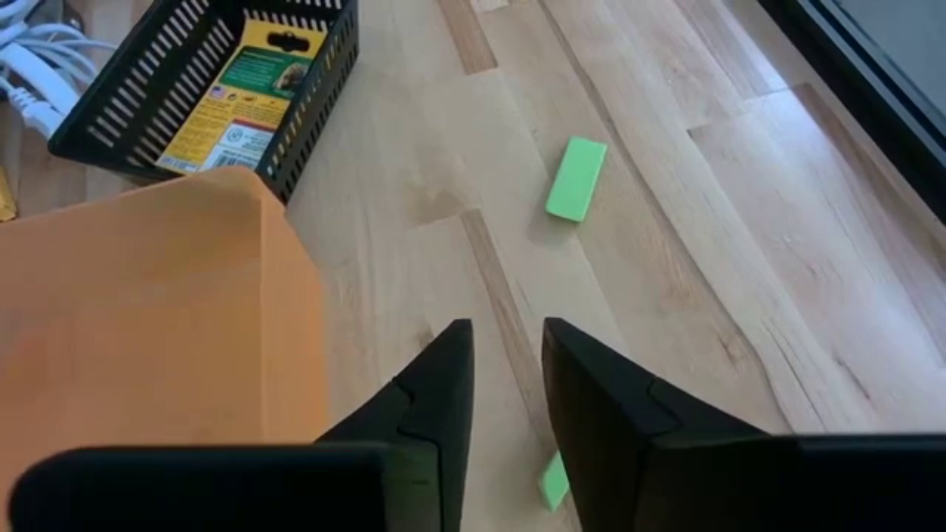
How much lateral travel brings the tool tip in line with the green block @ (575, 176) (inches)?
Answer: right 1.8 inches
how far is the green block @ (575, 176) in front of gripper along the direction its pointing
(in inches)
Answer: 6.7 inches
Need the vertical delta between the gripper's pointing axis and the green block @ (575, 176) in tool coordinates. (in inches)
Answer: up 0.3 inches
